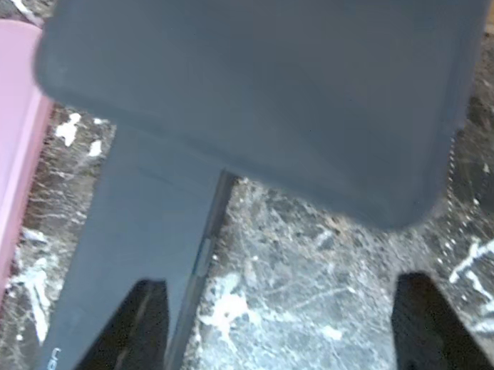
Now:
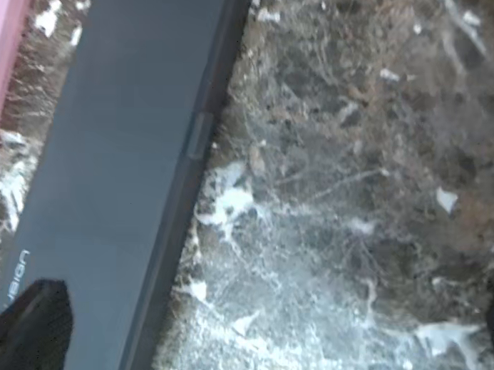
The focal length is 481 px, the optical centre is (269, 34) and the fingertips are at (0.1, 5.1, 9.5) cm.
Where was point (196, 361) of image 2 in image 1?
out of view
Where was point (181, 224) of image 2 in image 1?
[189, 321]
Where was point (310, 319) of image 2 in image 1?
out of view
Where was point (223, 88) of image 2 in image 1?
[223, 209]
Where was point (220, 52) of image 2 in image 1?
[222, 179]
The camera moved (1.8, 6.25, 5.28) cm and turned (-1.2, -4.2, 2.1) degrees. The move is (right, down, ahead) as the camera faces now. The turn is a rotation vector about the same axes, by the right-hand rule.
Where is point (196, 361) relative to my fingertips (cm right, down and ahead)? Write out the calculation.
In image 1: out of view, so can't triangulate
Depth by eye ≈ 19.2 cm
Right of the camera ≈ -2.9 cm
Down from the camera ≈ 12.2 cm
Offset = (right, down, depth) - fingertips = (-2.9, 12.2, 19.2) - (0.1, 5.1, 9.5) = (-3.0, 7.1, 9.7) cm
If I closed now, would that point be between the fingertips? no
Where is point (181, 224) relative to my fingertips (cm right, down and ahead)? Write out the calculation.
In image 1: (189, 321)
Lens distortion: small, but non-square pixels can throw off triangulation
Depth by eye ≈ 19.5 cm
Right of the camera ≈ -3.6 cm
Down from the camera ≈ 7.2 cm
Offset = (right, down, depth) - fingertips = (-3.6, 7.2, 19.5) - (0.1, 5.1, 9.5) = (-3.7, 2.1, 10.0) cm
If I closed now, would that point be between the fingertips? no
